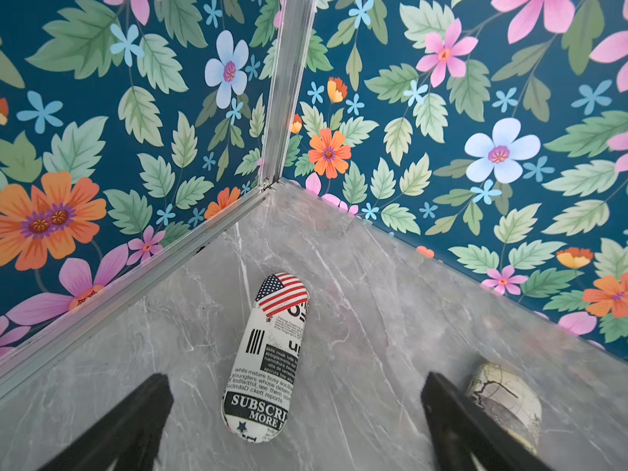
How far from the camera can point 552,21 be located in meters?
0.307

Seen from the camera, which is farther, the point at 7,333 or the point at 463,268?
the point at 463,268

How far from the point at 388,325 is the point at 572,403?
252 mm

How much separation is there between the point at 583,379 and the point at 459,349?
0.632 feet

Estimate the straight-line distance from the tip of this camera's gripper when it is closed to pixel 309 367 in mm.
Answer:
211

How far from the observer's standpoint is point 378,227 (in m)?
0.521

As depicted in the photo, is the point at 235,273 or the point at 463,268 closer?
the point at 235,273

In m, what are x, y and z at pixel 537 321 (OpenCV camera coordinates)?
(0.366, 0.133, 0.450)

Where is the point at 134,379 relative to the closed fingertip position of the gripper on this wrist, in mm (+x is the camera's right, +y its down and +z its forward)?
(-163, 75, 141)

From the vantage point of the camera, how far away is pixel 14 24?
0.583 ft

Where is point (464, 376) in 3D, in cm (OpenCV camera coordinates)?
(18.6, 16.4, 33.5)

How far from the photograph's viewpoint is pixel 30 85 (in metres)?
0.198

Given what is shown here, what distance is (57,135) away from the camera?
22.7 cm

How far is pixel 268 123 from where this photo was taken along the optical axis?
0.492m

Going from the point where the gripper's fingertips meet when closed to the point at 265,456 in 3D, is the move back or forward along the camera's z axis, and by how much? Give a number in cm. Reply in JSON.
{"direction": "forward", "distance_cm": 12.9}

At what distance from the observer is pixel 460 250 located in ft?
1.567

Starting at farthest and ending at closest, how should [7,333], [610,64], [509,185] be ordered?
1. [509,185]
2. [610,64]
3. [7,333]

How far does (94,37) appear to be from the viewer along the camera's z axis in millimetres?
221

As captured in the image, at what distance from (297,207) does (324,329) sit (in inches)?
9.24

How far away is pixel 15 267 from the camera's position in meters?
0.239

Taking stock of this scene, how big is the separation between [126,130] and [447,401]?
356mm

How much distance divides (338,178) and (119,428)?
475 millimetres

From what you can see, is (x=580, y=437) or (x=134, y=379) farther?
(x=580, y=437)

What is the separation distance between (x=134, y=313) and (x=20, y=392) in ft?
0.325

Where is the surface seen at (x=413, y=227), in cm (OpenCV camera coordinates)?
(18.1, -1.4, 49.4)

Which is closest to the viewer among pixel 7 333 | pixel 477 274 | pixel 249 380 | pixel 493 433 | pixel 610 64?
pixel 493 433

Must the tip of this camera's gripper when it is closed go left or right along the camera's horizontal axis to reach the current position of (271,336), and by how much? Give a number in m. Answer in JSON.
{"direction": "left", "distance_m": 0.039}
